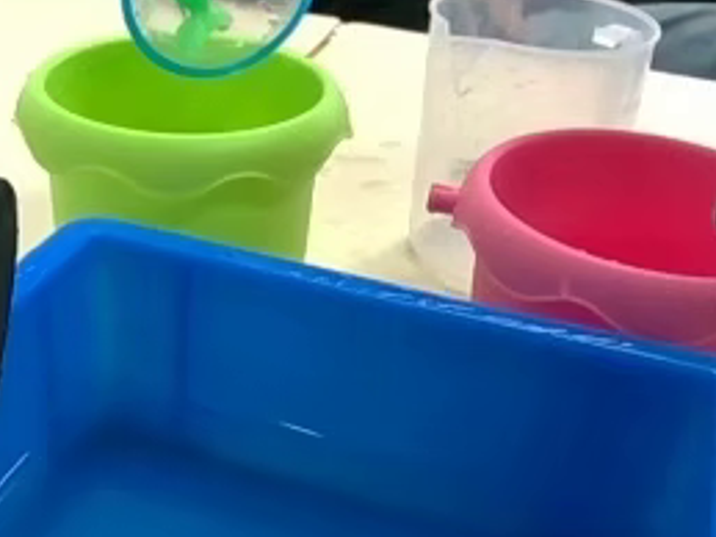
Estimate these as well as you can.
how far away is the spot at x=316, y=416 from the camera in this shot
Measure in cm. 32.1
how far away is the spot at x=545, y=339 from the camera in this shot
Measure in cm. 29.2
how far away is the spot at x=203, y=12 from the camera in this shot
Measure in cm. 39.9
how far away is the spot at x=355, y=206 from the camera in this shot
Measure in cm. 53.1
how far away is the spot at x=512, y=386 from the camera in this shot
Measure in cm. 29.9
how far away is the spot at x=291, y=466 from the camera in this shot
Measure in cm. 32.9
